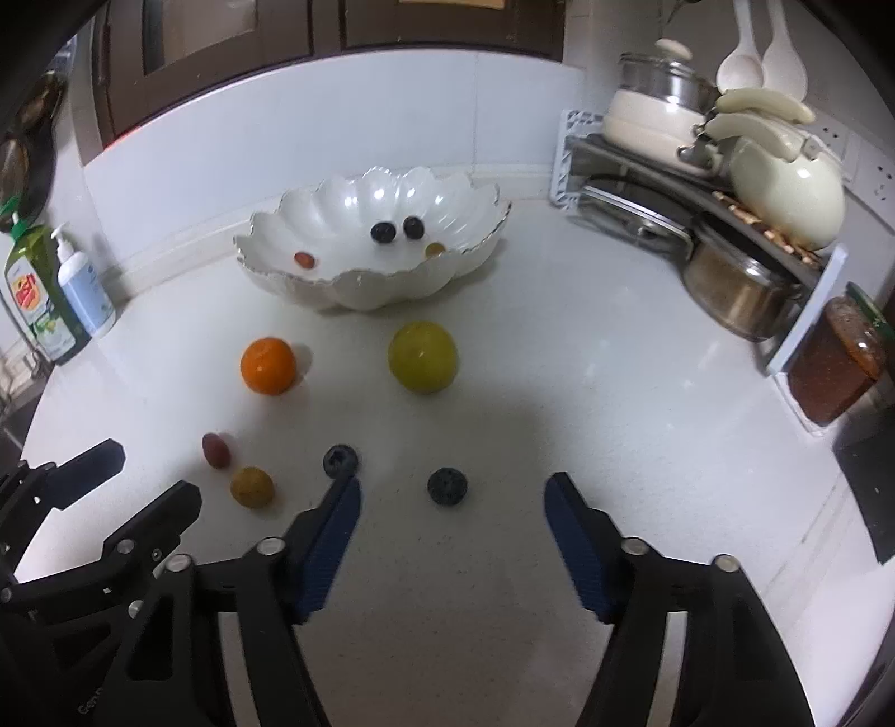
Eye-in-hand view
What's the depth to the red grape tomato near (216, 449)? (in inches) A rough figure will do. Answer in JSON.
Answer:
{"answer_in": 8}
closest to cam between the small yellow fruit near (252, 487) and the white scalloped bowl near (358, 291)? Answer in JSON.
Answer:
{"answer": "small yellow fruit"}
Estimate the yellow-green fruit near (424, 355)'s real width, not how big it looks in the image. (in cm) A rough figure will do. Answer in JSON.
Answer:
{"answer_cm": 5}
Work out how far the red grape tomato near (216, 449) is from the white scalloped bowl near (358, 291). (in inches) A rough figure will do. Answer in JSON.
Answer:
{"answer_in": 6}
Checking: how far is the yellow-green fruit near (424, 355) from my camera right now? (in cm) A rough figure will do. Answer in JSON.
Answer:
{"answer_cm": 22}
